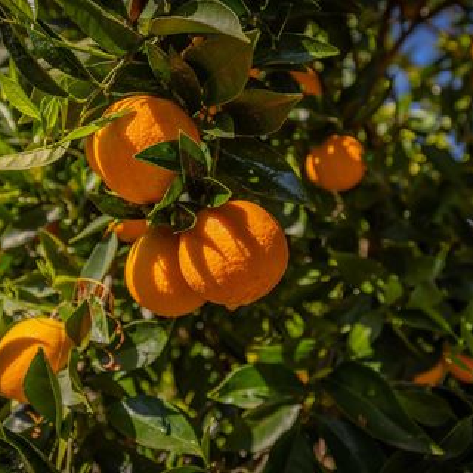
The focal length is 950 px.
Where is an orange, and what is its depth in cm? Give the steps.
Pixel: (135, 141)
Opposite edges: (114, 191), (161, 99)
Apparent span = sqrt((161 - 114)**2 + (191 - 99)**2) = 103 px
Real span ~ 6.9 cm
Distance from the camera = focal length * real span / apparent span = 950 * 6.9 / 103 = 63.6 cm
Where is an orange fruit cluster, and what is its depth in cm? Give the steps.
Pixel: (209, 260)
Opposite edges: (126, 284), (286, 238)
Apparent span = sqrt((286 - 126)**2 + (284 - 238)**2) = 166 px
Real span ~ 11.4 cm
Distance from the camera = focal length * real span / apparent span = 950 * 11.4 / 166 = 65.2 cm
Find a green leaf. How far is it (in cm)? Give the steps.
Pixel: (377, 408)
Opposite edges: (333, 371), (441, 454)
Apparent span = sqrt((441 - 333)**2 + (454 - 371)**2) = 136 px
Real span ~ 11.2 cm
Distance from the camera = focal length * real span / apparent span = 950 * 11.2 / 136 = 78.2 cm
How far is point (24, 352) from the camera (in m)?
0.73
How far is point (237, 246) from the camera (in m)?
0.64
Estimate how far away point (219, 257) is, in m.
0.64
